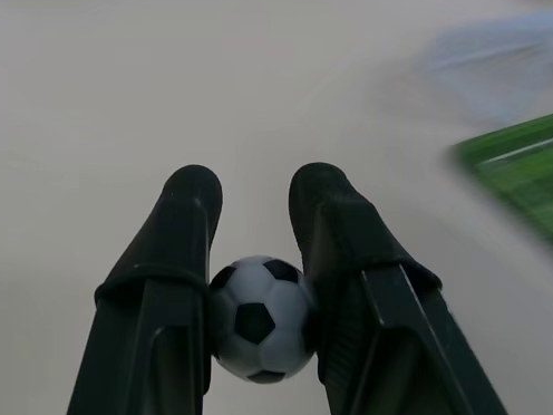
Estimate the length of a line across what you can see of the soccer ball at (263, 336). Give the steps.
True size: about 2.0 cm
Opposite edges: (263, 257), (263, 383)
Apparent size = 383 - 257 = 126 px
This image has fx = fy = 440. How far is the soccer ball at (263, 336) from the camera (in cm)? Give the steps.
Distance from the camera = focal length * true size / apparent size = 440 * 2.0 / 126 = 7.0 cm
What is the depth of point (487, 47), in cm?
27.0
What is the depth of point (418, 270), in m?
0.063
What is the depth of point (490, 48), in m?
0.270
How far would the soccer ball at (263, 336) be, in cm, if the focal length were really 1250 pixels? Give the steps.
Distance from the camera = focal length * true size / apparent size = 1250 * 2.0 / 126 = 19.8 cm
